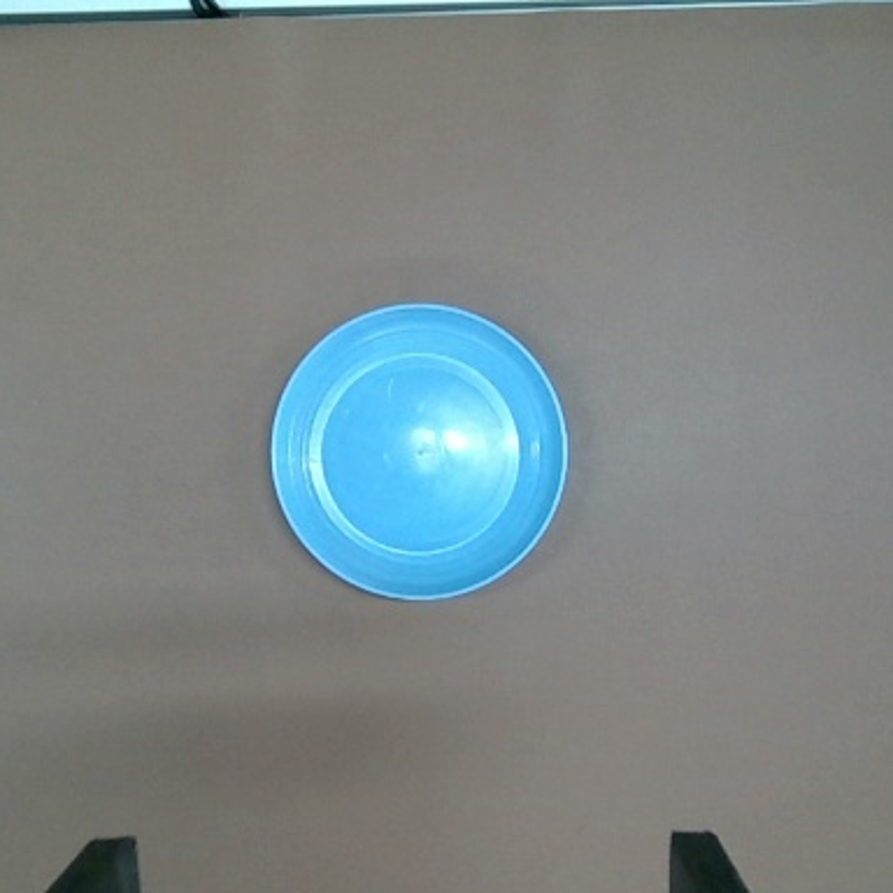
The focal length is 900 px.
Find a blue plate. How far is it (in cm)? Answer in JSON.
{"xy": [419, 431], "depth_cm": 62.1}
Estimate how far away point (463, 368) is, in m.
0.618
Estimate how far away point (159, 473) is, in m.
0.625
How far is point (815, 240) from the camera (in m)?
0.627
